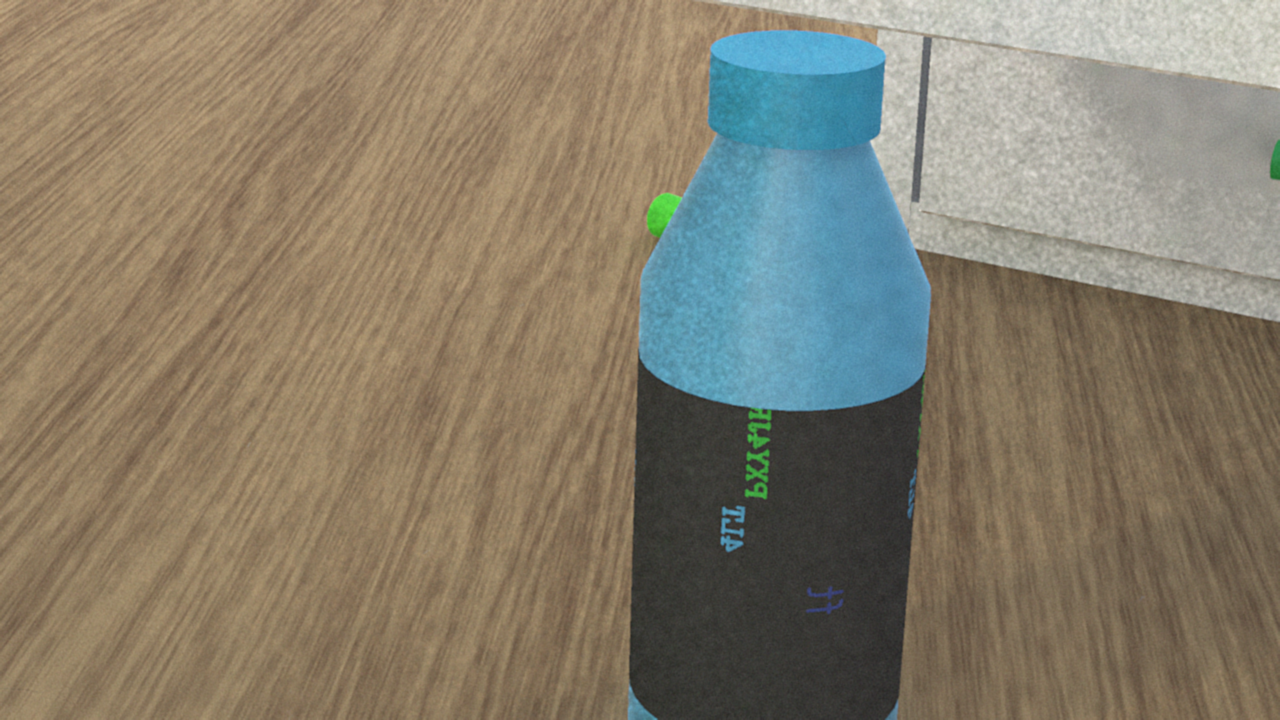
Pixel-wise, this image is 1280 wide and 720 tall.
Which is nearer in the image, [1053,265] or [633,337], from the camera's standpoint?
[633,337]

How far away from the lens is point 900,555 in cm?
41.1

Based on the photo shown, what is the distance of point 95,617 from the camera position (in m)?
0.482

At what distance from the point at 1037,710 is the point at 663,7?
1.985ft

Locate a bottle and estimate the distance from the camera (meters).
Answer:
(778,403), 0.386 meters

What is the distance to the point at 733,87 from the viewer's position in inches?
15.03

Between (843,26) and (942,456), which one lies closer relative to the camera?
(942,456)

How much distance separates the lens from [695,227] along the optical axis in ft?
1.282

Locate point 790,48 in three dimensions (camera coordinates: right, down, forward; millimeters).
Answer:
(26, -54, 391)

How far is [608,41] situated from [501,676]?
529 millimetres

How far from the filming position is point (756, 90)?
1.242 feet

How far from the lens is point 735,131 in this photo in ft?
1.259

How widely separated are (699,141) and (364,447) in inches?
11.36

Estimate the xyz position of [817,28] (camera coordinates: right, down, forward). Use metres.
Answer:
(0.077, -0.143, 0.985)

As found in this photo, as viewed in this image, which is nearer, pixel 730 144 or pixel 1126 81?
pixel 730 144

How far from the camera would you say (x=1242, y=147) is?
25.30 inches

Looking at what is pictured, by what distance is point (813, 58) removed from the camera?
0.385 metres

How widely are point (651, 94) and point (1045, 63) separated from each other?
243 mm
